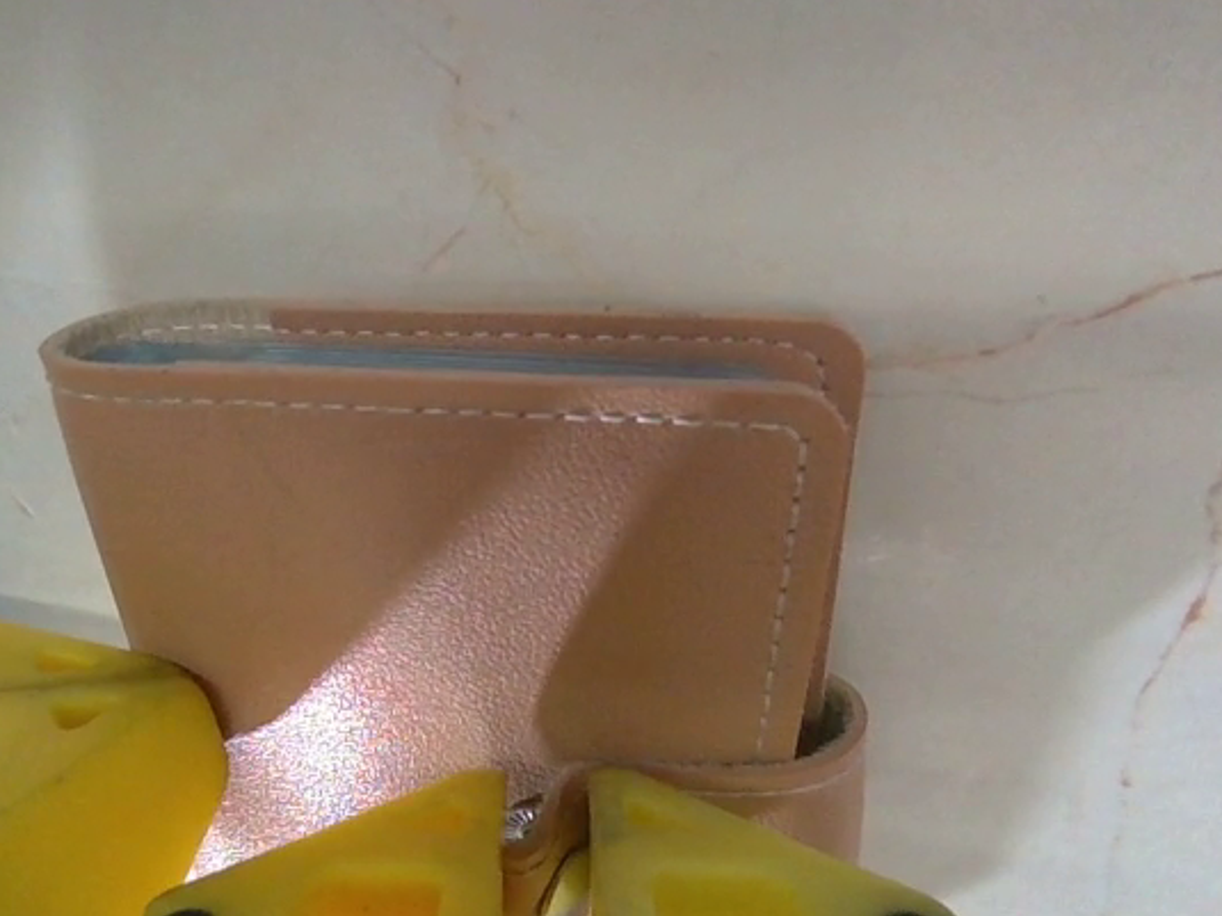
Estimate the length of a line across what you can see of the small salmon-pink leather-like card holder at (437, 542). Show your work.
Physical span: about 7.2 cm
Edge pixels: (112, 586), (834, 573)
Span in the image = sqrt((834 - 112)^2 + (586 - 573)^2) = 722 px
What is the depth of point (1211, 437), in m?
0.082
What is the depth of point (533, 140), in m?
0.081
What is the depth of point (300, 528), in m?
0.083
